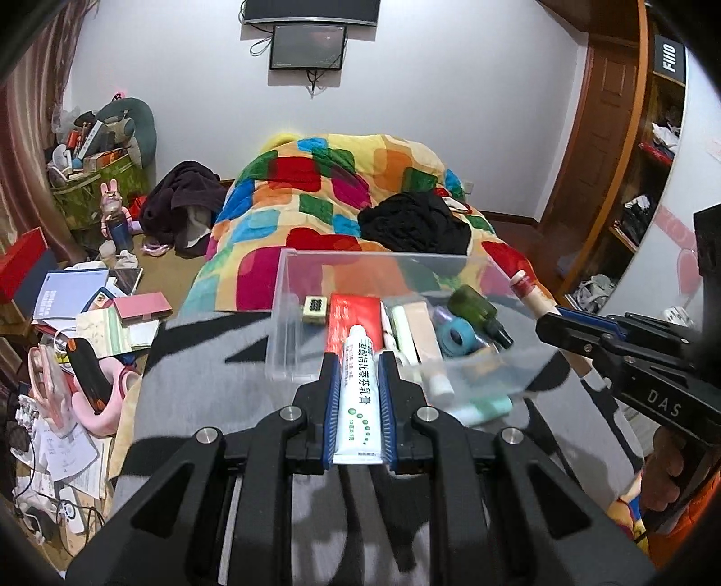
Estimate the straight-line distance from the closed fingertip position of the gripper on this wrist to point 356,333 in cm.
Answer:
1.5

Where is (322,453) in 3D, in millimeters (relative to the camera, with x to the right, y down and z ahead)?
(-11, 45, 67)

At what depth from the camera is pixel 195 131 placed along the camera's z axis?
49.19 inches

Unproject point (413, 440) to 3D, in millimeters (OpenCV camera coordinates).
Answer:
(15, 43, 71)

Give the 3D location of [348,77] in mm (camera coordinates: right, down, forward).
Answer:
(-77, -1239, 1256)

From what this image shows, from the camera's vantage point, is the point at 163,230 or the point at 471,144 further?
the point at 471,144

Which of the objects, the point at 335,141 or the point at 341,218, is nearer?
the point at 341,218

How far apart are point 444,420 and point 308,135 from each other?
1.747 meters

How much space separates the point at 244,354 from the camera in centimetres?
24.4

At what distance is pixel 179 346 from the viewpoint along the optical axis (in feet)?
0.812

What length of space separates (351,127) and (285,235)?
1296 millimetres

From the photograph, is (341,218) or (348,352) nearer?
(348,352)

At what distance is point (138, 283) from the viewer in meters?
0.647

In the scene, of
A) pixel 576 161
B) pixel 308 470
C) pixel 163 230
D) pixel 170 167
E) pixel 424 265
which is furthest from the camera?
pixel 576 161

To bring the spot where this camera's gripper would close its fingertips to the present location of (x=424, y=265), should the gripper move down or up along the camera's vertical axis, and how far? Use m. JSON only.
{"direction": "up", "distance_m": 0.064}

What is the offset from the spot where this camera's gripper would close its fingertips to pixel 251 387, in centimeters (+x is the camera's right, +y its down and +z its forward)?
(-9.6, 5.0, 8.8)

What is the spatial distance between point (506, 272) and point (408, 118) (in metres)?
1.345

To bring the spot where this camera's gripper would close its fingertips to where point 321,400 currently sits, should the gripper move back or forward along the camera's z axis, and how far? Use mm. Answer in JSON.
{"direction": "back", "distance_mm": 43}

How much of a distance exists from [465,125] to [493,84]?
1.328 ft

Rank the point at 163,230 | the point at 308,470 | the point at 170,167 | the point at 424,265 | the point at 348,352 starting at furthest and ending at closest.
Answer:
the point at 170,167
the point at 163,230
the point at 424,265
the point at 348,352
the point at 308,470

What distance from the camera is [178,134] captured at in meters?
1.219

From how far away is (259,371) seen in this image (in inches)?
9.17

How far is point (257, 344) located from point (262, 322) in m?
0.038

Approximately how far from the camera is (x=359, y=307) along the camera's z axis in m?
0.294

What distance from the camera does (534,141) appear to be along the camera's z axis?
1.676m

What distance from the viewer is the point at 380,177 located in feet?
2.804

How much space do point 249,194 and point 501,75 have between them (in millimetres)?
1865
